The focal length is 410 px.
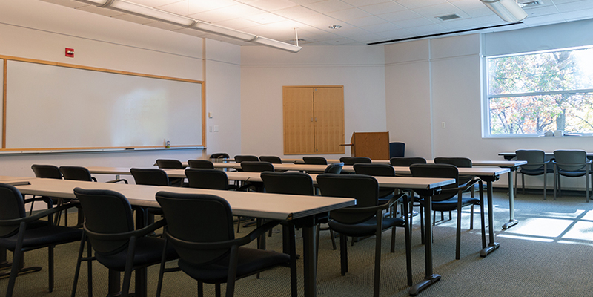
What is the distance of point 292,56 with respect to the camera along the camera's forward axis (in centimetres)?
927

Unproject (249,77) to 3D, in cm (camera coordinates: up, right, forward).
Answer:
(159, -105, 922)

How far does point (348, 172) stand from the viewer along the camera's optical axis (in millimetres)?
4363

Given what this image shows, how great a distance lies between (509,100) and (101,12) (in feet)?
25.6

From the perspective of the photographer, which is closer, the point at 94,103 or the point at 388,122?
the point at 94,103

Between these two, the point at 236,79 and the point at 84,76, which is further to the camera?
the point at 236,79

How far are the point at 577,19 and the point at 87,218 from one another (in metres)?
8.67

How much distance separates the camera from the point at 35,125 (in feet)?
19.6

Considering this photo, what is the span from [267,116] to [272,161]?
11.9 feet

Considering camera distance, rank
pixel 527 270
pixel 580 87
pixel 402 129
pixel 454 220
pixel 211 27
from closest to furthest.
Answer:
pixel 527 270
pixel 454 220
pixel 211 27
pixel 580 87
pixel 402 129

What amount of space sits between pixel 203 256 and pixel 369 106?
8104 mm

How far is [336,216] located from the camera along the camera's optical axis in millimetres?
2748

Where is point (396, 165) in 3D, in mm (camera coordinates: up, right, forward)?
(-214, 1235, 5062)

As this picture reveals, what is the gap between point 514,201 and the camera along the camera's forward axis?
670 cm

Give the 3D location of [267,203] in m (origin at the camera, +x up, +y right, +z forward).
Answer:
(-0.25, -0.13, 1.88)

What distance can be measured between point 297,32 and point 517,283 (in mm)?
6256

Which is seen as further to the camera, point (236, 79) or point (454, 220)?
point (236, 79)

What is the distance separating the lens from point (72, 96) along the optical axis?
20.9 feet

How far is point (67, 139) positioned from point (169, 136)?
6.12ft

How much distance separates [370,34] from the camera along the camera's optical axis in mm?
8383

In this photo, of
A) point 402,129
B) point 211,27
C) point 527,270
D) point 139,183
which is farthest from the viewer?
point 402,129

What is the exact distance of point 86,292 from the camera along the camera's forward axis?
109 inches

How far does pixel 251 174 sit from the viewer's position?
3.84 metres
